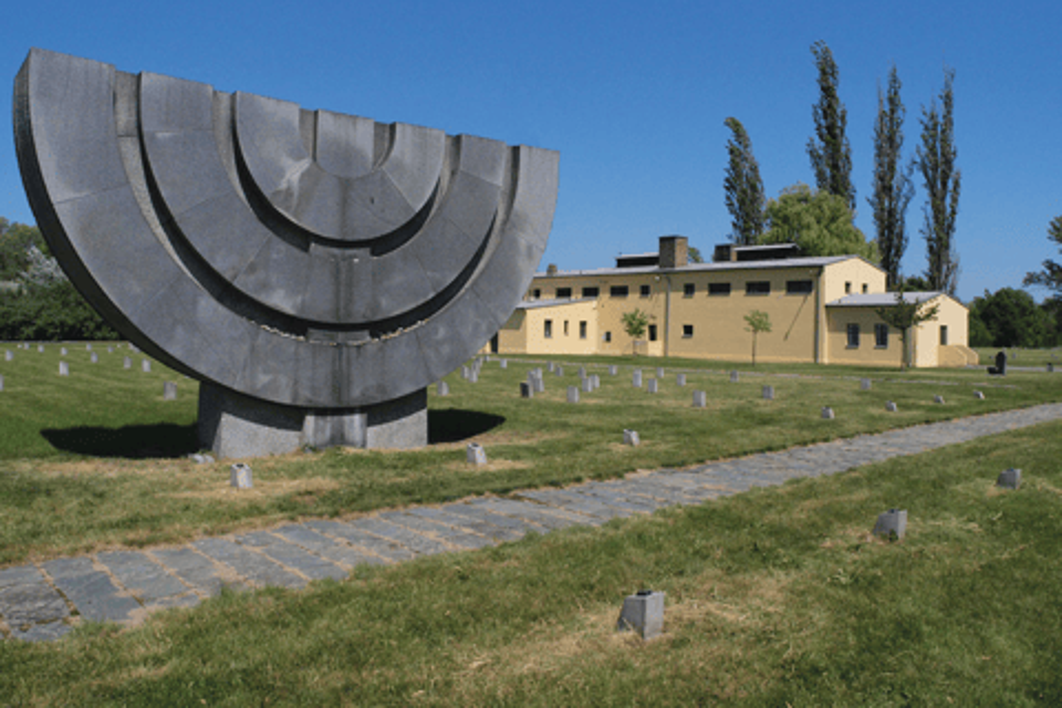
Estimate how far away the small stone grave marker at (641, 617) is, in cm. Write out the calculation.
Edges: (645, 590), (644, 639)
True size across the view ≈ 28.0 cm
Apparent size = √((645 − 644)² + (639 − 590)²) = 49 px
Focal length ≈ 790 px
Depth = focal length × true size ÷ apparent size = 790 × 28.0 ÷ 49 = 451.4 cm
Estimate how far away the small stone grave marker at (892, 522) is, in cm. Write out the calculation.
Edges: (874, 524), (906, 524)
True size across the view ≈ 27.5 cm
Apparent size = 906 − 874 = 32 px
Depth = focal length × true size ÷ apparent size = 790 × 27.5 ÷ 32 = 678.9 cm
